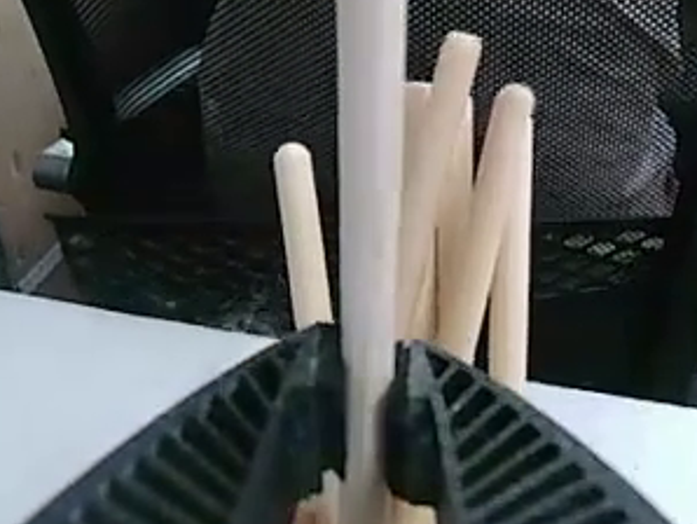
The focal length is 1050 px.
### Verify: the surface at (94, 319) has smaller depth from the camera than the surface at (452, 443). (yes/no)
No

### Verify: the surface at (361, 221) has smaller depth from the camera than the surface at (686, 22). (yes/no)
Yes

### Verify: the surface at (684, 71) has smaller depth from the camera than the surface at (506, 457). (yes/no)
No

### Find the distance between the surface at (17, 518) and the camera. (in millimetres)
363

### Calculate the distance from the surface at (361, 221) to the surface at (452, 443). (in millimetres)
29

